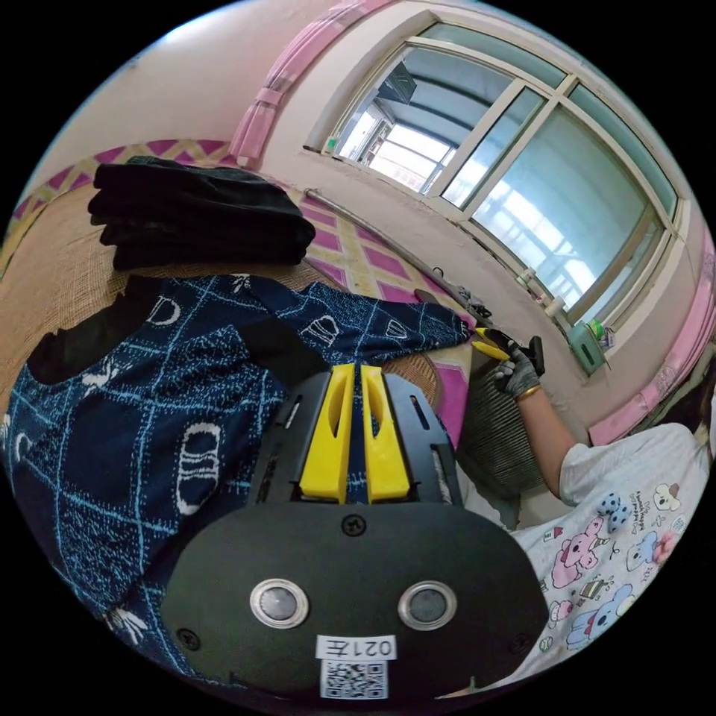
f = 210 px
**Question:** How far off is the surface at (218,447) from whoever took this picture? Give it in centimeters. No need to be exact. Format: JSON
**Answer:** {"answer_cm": 16}

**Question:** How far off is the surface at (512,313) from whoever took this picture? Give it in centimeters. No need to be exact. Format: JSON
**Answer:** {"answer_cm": 88}

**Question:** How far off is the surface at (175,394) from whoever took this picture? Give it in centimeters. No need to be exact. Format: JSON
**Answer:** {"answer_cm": 17}

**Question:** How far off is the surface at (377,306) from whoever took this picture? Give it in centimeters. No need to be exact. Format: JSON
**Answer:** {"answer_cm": 48}

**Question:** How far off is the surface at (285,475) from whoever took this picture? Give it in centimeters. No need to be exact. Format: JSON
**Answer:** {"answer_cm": 6}

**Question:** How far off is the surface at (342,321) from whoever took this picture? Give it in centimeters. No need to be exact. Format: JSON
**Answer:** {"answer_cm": 38}

